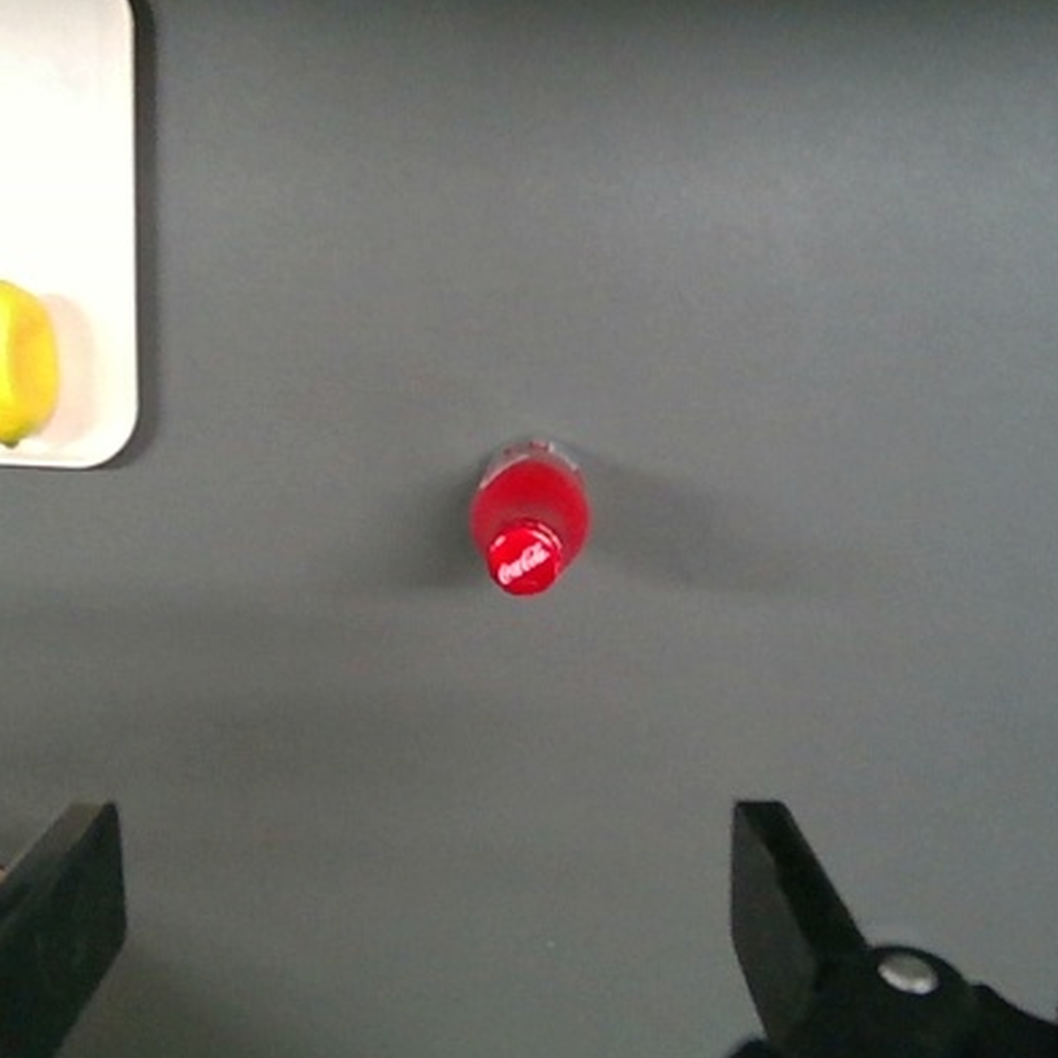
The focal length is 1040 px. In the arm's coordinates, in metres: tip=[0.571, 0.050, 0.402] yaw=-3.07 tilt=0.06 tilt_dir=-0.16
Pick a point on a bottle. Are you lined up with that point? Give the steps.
Bottle: pixel (531, 518)
Where the gripper would land: (495, 534)
Error right in the picture ≈ 0.013 m
Error up in the picture ≈ 0.004 m
Picture right, in the arm's axes = (cos(yaw), sin(yaw)) = (cos(-3.07), sin(-3.07)) = (-0.997, -0.072)
Picture up, in the arm's axes = (-sin(yaw), cos(yaw)) = (0.072, -0.997)
Move = error right × picture right + error up × picture up = 0.013 × (-0.997, -0.072) + 0.004 × (0.072, -0.997) = (-0.013, -0.005) m
Target = tip + move = (0.571, 0.050) + (-0.013, -0.005) = (0.558, 0.045) m
Length of the move = √((-0.013)² + (-0.005)²) = 0.014 m
Lined up (within 0.02 m)? 0.014 < 0.02, so yes
